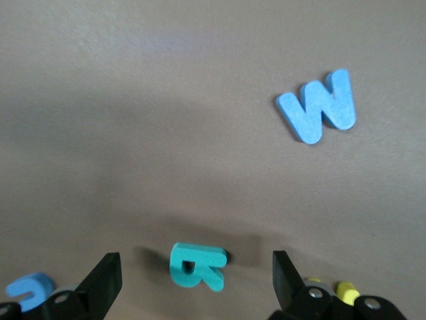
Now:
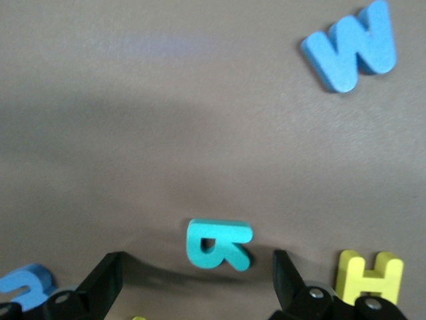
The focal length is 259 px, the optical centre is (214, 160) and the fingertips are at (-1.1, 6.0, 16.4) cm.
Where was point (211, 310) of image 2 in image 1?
out of view
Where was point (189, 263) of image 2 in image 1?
[171, 281]
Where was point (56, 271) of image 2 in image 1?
[57, 279]
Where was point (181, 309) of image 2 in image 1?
out of view
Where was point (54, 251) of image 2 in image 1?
[55, 261]
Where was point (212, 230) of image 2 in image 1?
[193, 254]
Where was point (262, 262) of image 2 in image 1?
[235, 284]
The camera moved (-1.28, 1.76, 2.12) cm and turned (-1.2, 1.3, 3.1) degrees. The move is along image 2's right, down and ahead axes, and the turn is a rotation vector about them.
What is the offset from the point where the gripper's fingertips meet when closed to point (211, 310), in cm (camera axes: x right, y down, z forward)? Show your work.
Match in image 1: out of view, so can't triangulate
Depth by eye: about 15.1 cm
Right of the camera = (x - centre x) * depth / focal length = (211 - 214) * 15.1 / 259 = -0.2 cm
Down from the camera = (y - centre y) * depth / focal length = (310 - 160) * 15.1 / 259 = 8.7 cm
Offset = (right, down, depth) - fingertips = (-0.2, 8.7, 15.1) - (-1.1, 6.0, 16.4) = (0.9, 2.7, -1.3) cm
Between the fingers? no
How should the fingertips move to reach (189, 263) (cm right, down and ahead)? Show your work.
Match in image 1: (171, 281)
Lens distortion: small
With the camera's turn undone = (171, 281) rotated by (1.2, -1.3, -3.1) degrees = (172, 277)
Disparity in x = 172 - 189 = -17 px
Pixels from centre = 172 - 214 = -42 px
Depth = (focal length * move right - pixels from centre * move ahead) / disparity = (259 * (-1.28) - (-42) * 2.12) / (-17) = (-331.52 - (-89.04)) / (-17) = -242.48 / (-17) = 14.3 cm
Right of the camera = (x - centre x) * depth / focal length = (189 - 214) * 14.3 / 259 = -1.4 cm
Down from the camera = (y - centre y) * depth / focal length = (263 - 160) * 14.3 / 259 = 5.7 cm
Offset = (right, down, depth) - fingertips = (-1.4, 5.7, 14.3) - (-1.1, 6.0, 16.4) = (-0.3, -0.3, -2.1) cm
Between the fingers? yes
